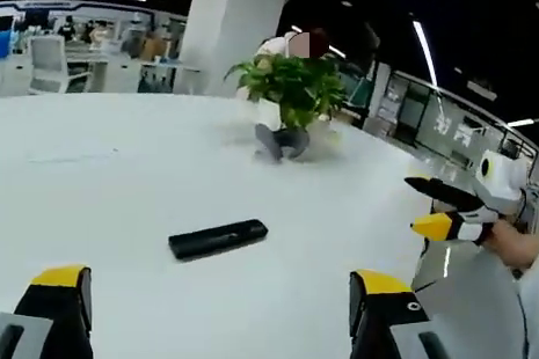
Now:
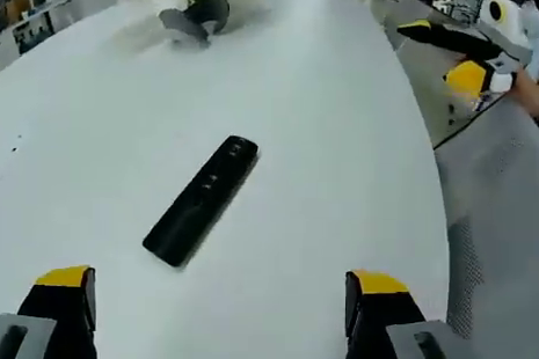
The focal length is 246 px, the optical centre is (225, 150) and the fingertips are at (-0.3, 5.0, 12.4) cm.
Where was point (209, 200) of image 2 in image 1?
[224, 242]
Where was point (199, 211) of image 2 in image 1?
[217, 243]
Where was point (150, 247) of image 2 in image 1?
[172, 241]
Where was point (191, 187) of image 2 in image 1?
[217, 230]
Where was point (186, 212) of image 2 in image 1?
[208, 239]
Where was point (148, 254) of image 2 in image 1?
[168, 244]
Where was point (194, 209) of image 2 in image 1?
[211, 239]
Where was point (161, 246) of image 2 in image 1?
[180, 246]
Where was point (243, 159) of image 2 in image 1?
[255, 235]
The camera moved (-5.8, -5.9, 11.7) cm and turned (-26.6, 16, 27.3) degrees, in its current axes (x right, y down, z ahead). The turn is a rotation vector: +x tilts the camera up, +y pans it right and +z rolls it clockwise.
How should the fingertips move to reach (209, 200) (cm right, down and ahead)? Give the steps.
Same point in image 1: (224, 242)
Lens distortion: too large to triangulate
Depth: about 21.5 cm
Right of the camera = (x - centre x) * depth / focal length = (209 - 225) * 21.5 / 246 = -1.4 cm
Down from the camera = (y - centre y) * depth / focal length = (200 - 150) * 21.5 / 246 = 4.4 cm
Offset = (right, down, depth) - fingertips = (-1.4, 4.4, 21.5) - (-0.3, 5.0, 12.4) = (-1.1, -0.6, 9.1) cm
Is that point where the fingertips would close? no
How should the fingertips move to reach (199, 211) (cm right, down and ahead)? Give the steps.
Same point in image 1: (217, 243)
Lens distortion: too large to triangulate
Depth: about 20.8 cm
Right of the camera = (x - centre x) * depth / focal length = (199 - 225) * 20.8 / 246 = -2.2 cm
Down from the camera = (y - centre y) * depth / focal length = (211 - 150) * 20.8 / 246 = 5.2 cm
Offset = (right, down, depth) - fingertips = (-2.2, 5.2, 20.8) - (-0.3, 5.0, 12.4) = (-1.9, 0.2, 8.4) cm
Is that point where the fingertips would close? no
